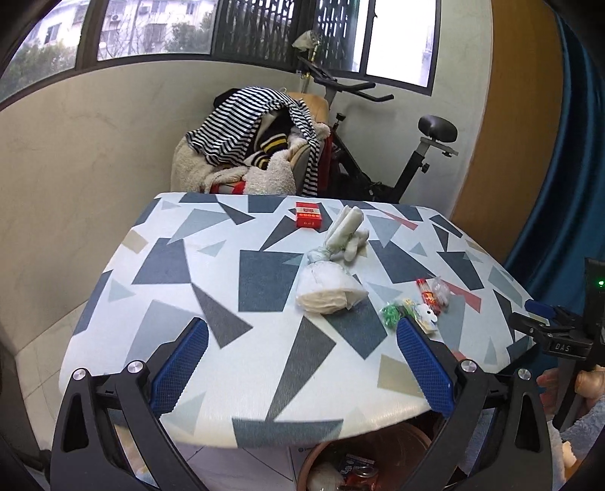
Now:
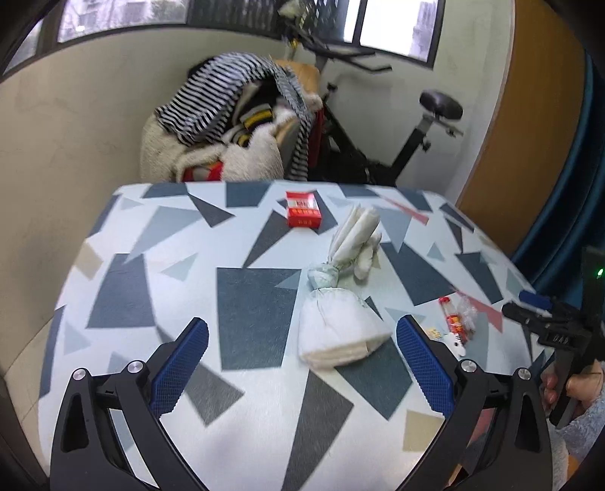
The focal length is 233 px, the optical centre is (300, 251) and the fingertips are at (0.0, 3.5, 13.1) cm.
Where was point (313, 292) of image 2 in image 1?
[310, 265]
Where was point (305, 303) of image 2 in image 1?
[303, 271]
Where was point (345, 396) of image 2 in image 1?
[330, 336]
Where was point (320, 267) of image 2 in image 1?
[316, 249]
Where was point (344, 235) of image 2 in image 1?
[335, 226]
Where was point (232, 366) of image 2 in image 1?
[246, 309]
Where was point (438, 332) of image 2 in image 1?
[411, 302]
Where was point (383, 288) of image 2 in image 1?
[367, 269]
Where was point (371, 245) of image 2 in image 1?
[357, 237]
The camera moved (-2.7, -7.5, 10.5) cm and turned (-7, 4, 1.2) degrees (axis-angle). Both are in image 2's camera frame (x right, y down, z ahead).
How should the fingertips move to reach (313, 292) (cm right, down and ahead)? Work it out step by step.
In image 1: (310, 265)
Lens distortion: small
With the camera's turn undone = (310, 265) rotated by (7, -4, -1.2) degrees = (294, 236)
Shift in y = 236 - 292 = -56 px
Pixels from centre = 236 - 251 = -15 px
Depth = (focal length × move down - pixels from centre × move ahead) / shift = (233 × (-7.5) - (-15) × 10.5) / (-56) = (-1747.5 - (-157.5)) / (-56) = -1590 / (-56) = 28.4 cm
Right of the camera ≈ 1.6 cm
Down from the camera ≈ 5.2 cm
From the fingertips = (right, down, depth) - fingertips = (1.6, 5.2, 28.4) - (0.0, 3.5, 13.1) = (1.6, 1.7, 15.3) cm
If I closed now, would that point be between the fingertips? no
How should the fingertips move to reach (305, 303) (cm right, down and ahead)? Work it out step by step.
In image 1: (303, 271)
Lens distortion: small
With the camera's turn undone = (303, 271) rotated by (7, -4, -1.2) degrees = (287, 243)
Shift in y = 243 - 303 = -60 px
Pixels from centre = 243 - 251 = -8 px
Depth = (focal length × move down - pixels from centre × move ahead) / shift = (233 × (-7.5) - (-8) × 10.5) / (-60) = (-1747.5 - (-84)) / (-60) = -1663.5 / (-60) = 27.7 cm
Right of the camera = (x - centre x) × depth / focal length = (305 - 300) × 27.7 / 233 = 0.6 cm
Down from the camera = (y - centre y) × depth / focal length = (303 - 251) × 27.7 / 233 = 6.2 cm
From the fingertips = (right, down, depth) - fingertips = (0.6, 6.2, 27.7) - (0.0, 3.5, 13.1) = (0.6, 2.7, 14.6) cm
If I closed now, would that point be between the fingertips? no
